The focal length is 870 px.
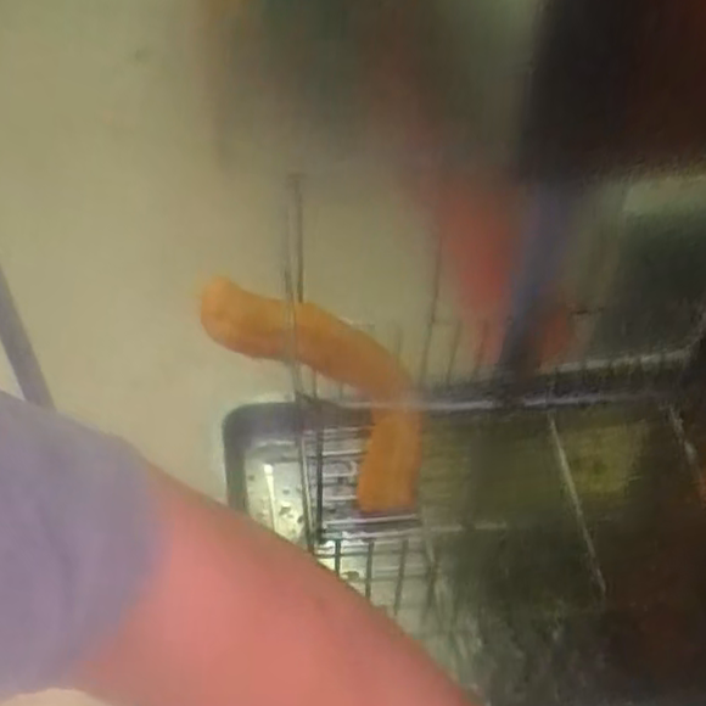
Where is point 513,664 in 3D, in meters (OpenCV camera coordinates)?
(0.133, 0.259, 0.719)

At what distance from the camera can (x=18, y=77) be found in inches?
29.85

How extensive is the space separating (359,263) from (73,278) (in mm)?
318

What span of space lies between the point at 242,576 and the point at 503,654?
470 millimetres

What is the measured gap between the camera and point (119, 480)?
295mm

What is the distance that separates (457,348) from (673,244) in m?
0.21

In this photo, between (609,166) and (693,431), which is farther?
(693,431)

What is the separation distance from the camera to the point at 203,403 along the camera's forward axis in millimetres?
936

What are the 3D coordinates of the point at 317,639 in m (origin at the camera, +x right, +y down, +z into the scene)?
(-0.013, 0.104, 0.313)

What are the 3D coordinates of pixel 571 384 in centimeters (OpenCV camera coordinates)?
(21.8, 3.1, 87.4)

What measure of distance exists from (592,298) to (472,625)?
12.76 inches

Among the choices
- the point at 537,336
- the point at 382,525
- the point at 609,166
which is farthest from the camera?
the point at 537,336

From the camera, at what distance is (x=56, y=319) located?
950 millimetres

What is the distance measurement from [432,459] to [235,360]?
0.22m

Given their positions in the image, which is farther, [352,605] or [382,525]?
[382,525]

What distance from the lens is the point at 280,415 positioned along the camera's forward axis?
0.82 m

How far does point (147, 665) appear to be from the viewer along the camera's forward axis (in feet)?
0.93

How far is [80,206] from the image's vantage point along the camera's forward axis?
2.784ft

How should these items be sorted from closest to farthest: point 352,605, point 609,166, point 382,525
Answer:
point 352,605 → point 609,166 → point 382,525

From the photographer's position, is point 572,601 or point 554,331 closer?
point 572,601

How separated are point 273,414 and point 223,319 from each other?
200 millimetres

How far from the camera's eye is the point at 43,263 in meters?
0.91

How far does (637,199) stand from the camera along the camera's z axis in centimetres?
72.6
